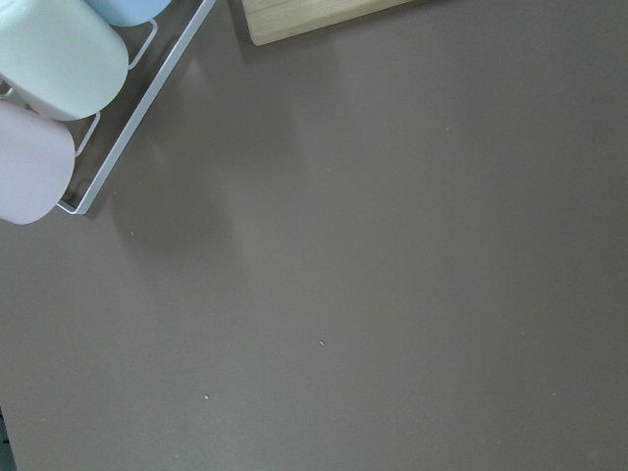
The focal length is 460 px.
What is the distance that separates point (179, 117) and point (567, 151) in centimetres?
31.6

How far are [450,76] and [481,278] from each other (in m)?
0.16

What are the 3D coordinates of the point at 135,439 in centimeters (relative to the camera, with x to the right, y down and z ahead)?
(-15.4, 17.4, 39.4)

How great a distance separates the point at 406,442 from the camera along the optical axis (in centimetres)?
37.2

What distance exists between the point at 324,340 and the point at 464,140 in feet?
0.65

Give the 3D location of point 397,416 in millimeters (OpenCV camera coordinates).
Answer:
(68, 146, 372)

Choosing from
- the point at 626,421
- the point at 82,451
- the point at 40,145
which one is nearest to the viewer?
the point at 40,145

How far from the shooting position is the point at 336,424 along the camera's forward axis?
0.38 meters

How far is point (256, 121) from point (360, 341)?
0.662 ft

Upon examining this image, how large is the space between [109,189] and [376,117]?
0.23 meters

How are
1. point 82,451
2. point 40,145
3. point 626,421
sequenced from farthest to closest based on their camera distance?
point 82,451, point 626,421, point 40,145

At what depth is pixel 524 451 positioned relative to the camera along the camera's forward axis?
0.36 metres

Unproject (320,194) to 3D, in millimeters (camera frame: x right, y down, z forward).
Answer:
(5, -36, 376)

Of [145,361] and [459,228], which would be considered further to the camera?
[145,361]

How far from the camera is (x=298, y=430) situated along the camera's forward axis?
0.38 meters

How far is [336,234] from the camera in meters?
0.38

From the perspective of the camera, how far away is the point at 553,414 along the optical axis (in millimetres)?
361

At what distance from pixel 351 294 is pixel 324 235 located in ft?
0.17

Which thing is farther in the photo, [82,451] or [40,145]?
[82,451]

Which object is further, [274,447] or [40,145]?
[274,447]

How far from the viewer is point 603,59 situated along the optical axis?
0.35 metres

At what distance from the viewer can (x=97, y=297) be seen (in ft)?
1.30

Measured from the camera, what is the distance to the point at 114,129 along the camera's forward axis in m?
0.39
